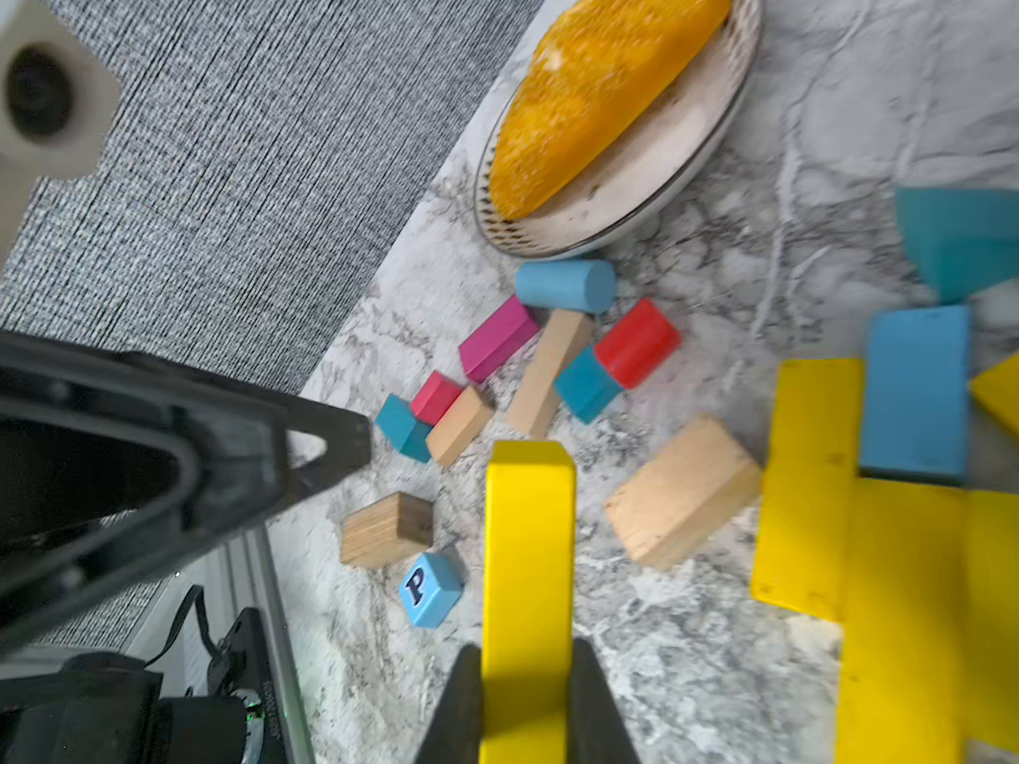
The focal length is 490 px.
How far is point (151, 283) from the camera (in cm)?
47.8
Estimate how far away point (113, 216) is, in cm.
44.5
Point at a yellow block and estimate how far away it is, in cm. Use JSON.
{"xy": [531, 484], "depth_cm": 7.9}
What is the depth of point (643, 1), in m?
0.274
